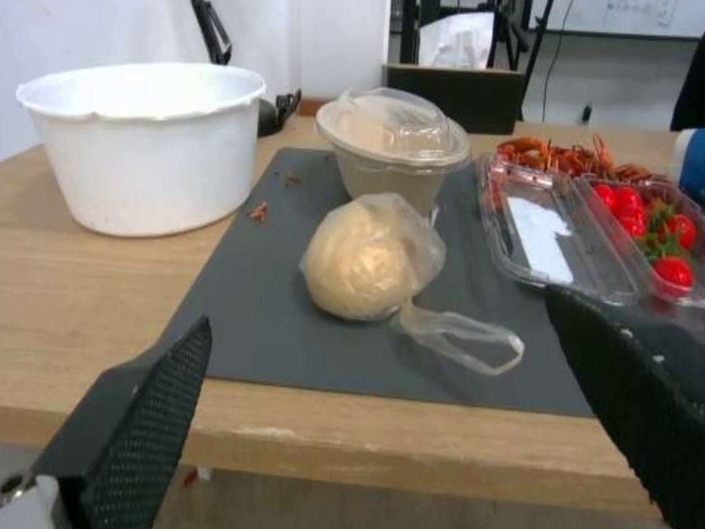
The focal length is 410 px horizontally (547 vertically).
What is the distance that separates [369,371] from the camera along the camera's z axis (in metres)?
0.255

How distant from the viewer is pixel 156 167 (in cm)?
34.3

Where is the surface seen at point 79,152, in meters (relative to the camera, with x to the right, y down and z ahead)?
(-0.228, -0.071, 0.331)

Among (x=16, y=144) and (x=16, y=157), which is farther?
(x=16, y=144)

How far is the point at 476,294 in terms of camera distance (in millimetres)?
319

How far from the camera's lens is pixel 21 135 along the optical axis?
0.844 meters

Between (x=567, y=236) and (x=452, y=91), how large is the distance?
1.197ft

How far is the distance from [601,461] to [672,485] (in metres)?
0.158

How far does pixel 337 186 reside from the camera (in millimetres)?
480

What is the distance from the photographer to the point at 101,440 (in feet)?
0.226

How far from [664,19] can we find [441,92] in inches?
97.67

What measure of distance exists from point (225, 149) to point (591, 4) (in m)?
2.647

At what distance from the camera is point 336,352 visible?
266 mm

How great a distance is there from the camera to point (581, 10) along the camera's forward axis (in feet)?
7.686

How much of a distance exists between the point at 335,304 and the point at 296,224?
14.6cm

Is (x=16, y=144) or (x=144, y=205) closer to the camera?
(x=144, y=205)

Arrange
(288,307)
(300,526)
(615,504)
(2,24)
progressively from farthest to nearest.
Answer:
(300,526), (2,24), (288,307), (615,504)

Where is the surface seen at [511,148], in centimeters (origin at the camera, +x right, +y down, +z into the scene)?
(19.0, -10.4, 49.1)

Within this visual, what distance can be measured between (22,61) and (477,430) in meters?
0.998

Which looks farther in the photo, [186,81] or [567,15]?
[567,15]

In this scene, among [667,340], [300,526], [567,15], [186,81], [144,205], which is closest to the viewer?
[667,340]

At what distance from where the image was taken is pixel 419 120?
38.3 centimetres

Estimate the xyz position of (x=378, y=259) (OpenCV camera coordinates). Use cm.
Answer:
(1.7, -0.2, 27.3)
